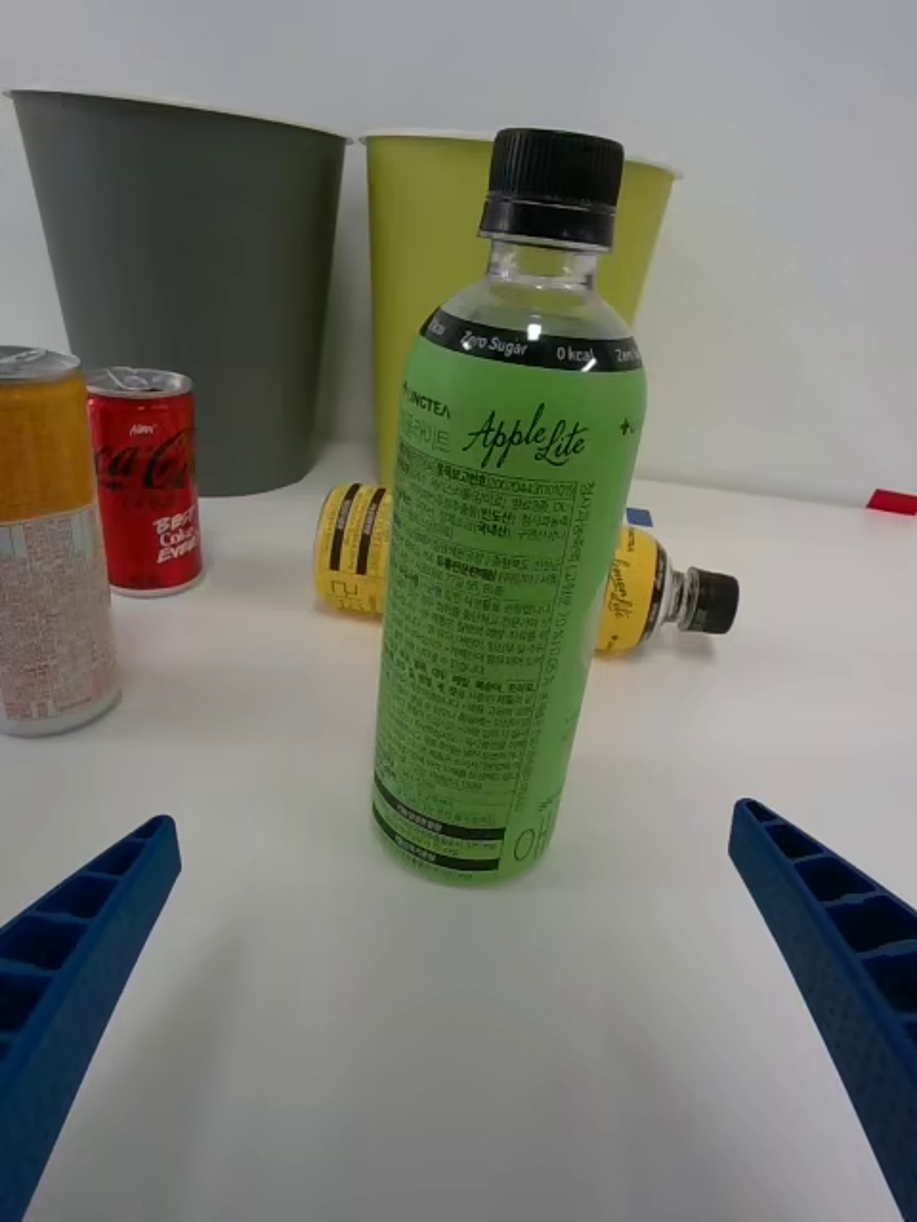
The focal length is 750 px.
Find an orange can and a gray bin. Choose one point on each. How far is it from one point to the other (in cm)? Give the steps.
Orange can: pixel (48, 545), depth ≈ 24.8 cm
Gray bin: pixel (191, 287), depth ≈ 44.1 cm
Offset in the image plane ≈ 17.2 cm
Depth offset = 44.1 − 24.8 = 19.3 cm
Total distance = √(offset in the image plane² + depth offset²) = √(17.2² + 19.3²) = 25.9 cm
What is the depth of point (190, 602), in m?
0.384
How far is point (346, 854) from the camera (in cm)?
24.7
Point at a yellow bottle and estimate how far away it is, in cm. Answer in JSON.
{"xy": [650, 583], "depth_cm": 35.0}
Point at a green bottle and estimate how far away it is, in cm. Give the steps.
Pixel: (512, 573)
Edge pixels: (443, 879), (567, 135)
Size in the image = √((567 − 443)² + (879 − 135)²) = 754 px
True size ≈ 20.2 cm
Depth = focal length × true size / size in the image = 750 × 20.2 / 754 = 20.1 cm
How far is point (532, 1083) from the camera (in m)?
0.187
